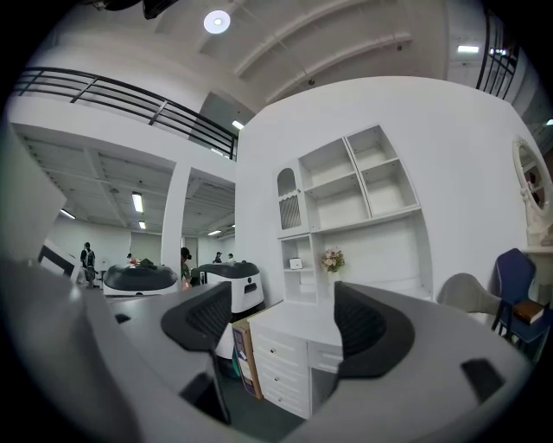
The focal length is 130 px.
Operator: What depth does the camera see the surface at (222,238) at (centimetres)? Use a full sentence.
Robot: Along the camera's viewing axis, the surface at (222,238) is 615.1 cm out.
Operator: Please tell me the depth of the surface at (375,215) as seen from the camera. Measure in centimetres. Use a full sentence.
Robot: Looking through the camera, the surface at (375,215) is about 62.9 cm away.
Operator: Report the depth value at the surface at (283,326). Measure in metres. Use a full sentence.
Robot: Measured from the camera, the surface at (283,326) is 0.540 m away.
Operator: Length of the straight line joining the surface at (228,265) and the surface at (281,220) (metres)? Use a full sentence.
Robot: Going straight from the surface at (228,265) to the surface at (281,220) covers 0.602 m.
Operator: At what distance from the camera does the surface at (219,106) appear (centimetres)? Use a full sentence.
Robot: From the viewpoint of this photo, the surface at (219,106) is 325.6 cm away.
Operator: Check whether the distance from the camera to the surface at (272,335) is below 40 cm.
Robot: no
